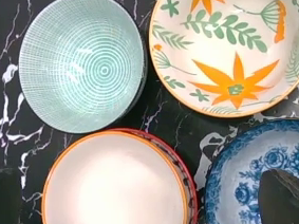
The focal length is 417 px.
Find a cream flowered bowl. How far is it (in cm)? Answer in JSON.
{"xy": [233, 31], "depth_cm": 33.9}
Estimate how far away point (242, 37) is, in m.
0.337
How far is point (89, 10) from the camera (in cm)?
33.7
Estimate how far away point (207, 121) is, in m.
0.355
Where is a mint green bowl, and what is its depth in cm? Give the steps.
Pixel: (82, 61)
Opposite edges: (21, 87), (141, 39)
Size in pixels = sqrt((141 - 21)^2 + (87 - 39)^2) = 129 px
Actual size: about 10.9 cm
Distance = focal length * actual size / size in pixels = 417 * 10.9 / 129 = 35.2 cm
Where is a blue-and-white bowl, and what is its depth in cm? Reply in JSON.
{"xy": [240, 188], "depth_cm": 32.6}
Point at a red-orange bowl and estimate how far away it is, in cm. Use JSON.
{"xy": [116, 209], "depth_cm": 32.0}
